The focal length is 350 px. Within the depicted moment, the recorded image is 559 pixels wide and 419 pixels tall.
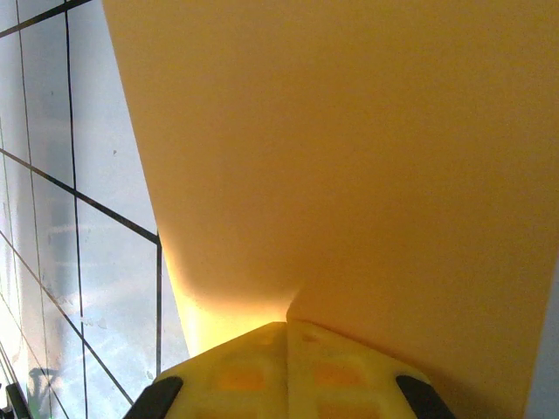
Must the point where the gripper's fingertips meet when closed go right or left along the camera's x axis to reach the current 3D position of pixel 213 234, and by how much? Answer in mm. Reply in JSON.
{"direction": "left", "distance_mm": 23}

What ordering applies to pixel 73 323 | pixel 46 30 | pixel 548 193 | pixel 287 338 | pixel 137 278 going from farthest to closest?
pixel 73 323 > pixel 46 30 > pixel 137 278 > pixel 287 338 > pixel 548 193

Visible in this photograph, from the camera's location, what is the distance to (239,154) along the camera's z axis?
3.78 inches

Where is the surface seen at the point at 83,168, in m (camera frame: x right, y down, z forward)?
(-0.109, -0.025, 0.190)

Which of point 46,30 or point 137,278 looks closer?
point 137,278

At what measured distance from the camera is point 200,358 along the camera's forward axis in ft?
0.233

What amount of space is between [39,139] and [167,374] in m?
0.245

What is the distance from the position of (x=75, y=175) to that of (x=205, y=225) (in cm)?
13.2

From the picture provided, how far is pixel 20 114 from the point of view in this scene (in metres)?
0.272

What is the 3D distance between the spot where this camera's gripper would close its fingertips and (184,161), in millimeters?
66

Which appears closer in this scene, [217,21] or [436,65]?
[436,65]

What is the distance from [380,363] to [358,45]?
62 mm

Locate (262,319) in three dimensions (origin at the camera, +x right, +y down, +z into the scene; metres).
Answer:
(-0.005, 0.031, 0.100)

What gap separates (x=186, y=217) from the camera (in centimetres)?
12.1

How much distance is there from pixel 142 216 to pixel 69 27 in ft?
0.384

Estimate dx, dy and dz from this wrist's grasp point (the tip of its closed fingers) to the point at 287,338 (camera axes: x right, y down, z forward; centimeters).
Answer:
(0.0, -0.6, -1.4)

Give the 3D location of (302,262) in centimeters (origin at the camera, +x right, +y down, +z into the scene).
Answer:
(0.6, 1.2, 8.6)

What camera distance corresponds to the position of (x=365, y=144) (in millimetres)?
70

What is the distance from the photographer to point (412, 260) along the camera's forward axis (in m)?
0.068

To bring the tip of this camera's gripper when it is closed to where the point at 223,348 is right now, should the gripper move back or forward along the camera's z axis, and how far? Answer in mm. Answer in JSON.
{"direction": "back", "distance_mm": 18}

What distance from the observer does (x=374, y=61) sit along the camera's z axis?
0.066 m

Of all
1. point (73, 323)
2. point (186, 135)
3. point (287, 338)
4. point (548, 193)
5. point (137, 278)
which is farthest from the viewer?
point (73, 323)

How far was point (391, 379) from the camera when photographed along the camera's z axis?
61 mm

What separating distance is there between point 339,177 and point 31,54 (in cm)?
25.8

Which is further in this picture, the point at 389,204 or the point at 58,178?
the point at 58,178

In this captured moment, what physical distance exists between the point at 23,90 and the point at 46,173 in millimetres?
73

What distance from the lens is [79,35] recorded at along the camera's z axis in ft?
0.566
